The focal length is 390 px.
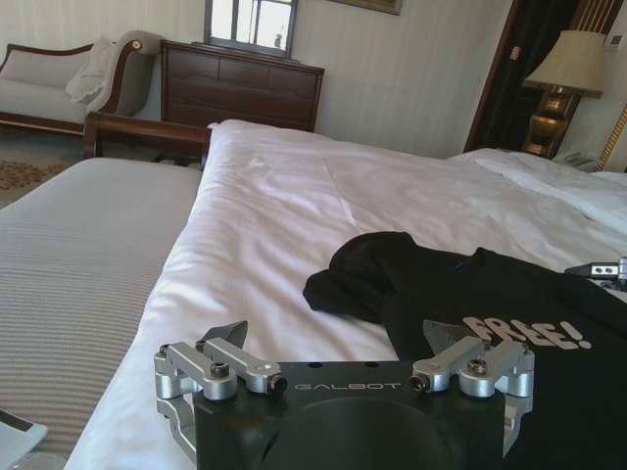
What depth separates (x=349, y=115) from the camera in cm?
347.7

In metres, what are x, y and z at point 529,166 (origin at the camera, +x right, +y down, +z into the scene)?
(0.910, -0.312, 1.634)

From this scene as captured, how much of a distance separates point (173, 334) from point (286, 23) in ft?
10.65

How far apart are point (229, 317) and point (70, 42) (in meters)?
3.51

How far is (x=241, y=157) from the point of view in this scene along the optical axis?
108.2 cm

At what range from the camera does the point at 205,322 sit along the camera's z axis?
0.41 metres

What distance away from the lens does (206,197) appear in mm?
791

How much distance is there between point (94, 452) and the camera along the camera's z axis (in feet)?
0.90

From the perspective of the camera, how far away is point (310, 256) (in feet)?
1.93

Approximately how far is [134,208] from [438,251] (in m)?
0.81

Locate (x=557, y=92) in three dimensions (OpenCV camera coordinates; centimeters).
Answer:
(148.9, -90.9, 235.6)

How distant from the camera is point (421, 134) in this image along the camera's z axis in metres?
3.64

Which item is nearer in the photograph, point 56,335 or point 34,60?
point 56,335

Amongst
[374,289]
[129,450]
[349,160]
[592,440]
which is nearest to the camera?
[129,450]

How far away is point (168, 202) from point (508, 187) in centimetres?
110.7

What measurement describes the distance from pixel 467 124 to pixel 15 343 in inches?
151.33

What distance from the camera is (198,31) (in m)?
3.05

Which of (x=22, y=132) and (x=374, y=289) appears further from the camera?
(x=22, y=132)

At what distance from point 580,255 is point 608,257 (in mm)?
91

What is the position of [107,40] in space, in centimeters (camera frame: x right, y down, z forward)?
(-156.5, -149.9, 287.2)

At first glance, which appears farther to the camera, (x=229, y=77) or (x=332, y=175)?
(x=229, y=77)

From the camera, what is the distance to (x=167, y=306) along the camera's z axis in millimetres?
440

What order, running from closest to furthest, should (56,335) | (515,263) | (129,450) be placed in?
(129,450) → (56,335) → (515,263)
